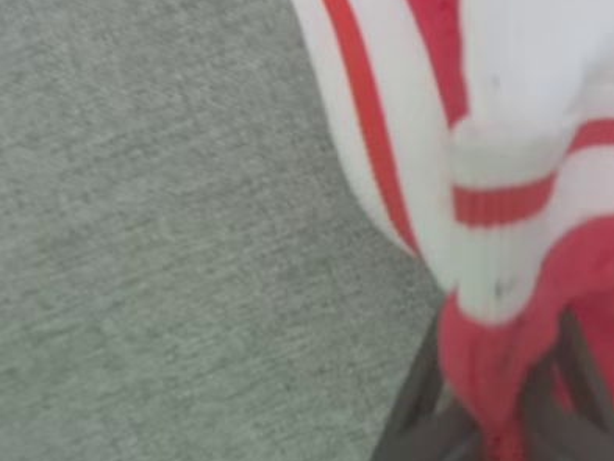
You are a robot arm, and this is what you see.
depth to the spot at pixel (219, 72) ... 13.3 centimeters
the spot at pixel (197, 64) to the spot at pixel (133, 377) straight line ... 5.2 centimeters
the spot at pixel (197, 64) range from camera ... 13.4 centimeters
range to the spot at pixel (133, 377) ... 13.5 centimeters
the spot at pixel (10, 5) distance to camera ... 14.0 centimeters
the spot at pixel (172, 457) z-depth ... 13.4 centimeters
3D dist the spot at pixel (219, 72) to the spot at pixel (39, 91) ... 2.9 centimeters
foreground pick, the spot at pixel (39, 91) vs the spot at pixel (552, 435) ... The spot at pixel (552, 435)
